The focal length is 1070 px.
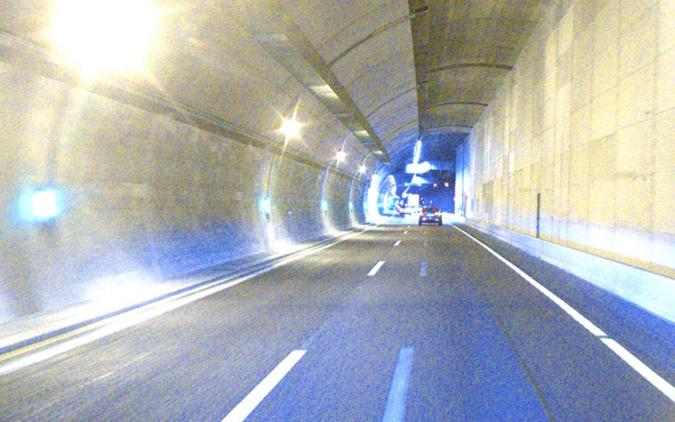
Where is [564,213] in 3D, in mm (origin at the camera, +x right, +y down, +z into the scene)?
(6952, 93, 32408)

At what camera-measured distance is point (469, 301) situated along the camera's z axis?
16.7m

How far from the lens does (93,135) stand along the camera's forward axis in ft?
56.9

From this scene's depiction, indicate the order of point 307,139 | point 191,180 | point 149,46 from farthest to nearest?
point 307,139, point 191,180, point 149,46

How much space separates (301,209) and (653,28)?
26.5 meters

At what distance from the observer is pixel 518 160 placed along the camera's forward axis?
163 feet

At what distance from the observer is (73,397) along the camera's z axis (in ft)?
28.6

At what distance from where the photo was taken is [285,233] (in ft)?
126

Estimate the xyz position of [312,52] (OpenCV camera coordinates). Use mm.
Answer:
(-643, -4060, 29079)

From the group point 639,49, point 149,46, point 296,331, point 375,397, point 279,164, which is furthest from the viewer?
point 279,164

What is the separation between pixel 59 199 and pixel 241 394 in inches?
314

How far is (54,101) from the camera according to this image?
15.4 meters

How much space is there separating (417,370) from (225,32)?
13.3 m

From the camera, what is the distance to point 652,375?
941cm

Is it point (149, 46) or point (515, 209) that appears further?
point (515, 209)

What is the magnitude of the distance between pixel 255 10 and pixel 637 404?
14.4m

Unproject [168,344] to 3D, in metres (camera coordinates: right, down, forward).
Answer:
(-1.80, 1.37, 11.87)

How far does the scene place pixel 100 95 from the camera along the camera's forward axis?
17.2 metres

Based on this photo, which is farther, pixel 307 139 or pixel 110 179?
pixel 307 139

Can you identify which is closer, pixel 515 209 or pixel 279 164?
pixel 279 164

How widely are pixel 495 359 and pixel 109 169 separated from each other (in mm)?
9783

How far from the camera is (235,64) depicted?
24182 mm

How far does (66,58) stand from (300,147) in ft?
85.7
